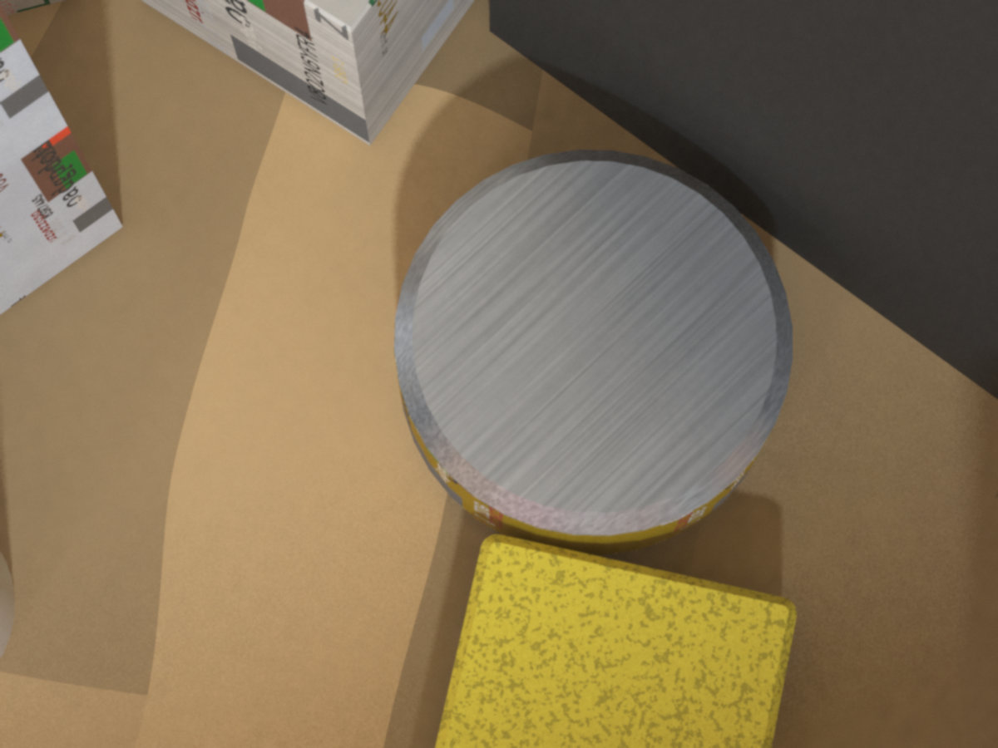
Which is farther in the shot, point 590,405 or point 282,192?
point 282,192

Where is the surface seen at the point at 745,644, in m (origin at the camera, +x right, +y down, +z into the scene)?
(0.051, 0.056, 0.451)

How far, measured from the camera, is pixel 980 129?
38.3 centimetres

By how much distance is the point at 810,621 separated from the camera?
47.8 cm

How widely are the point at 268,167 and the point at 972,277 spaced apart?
0.541ft

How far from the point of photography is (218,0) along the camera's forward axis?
475 mm

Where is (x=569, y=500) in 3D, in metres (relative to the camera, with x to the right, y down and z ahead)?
(0.015, 0.026, 0.449)

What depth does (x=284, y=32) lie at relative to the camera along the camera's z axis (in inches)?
18.35

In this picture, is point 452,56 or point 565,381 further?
point 452,56

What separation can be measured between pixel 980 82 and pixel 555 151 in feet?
0.502

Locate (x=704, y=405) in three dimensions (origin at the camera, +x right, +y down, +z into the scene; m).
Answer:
(0.043, 0.007, 0.454)

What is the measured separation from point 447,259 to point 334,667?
0.306 ft

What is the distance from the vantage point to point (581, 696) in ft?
1.470

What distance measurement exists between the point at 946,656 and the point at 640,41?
0.150 metres

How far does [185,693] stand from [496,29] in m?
0.168

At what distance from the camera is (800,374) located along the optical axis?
1.614 ft

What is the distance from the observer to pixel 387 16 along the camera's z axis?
45.5 centimetres

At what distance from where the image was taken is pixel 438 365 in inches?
17.95

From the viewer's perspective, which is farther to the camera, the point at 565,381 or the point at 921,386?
the point at 921,386

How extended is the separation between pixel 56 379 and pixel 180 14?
89 mm

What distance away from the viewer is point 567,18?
471 millimetres
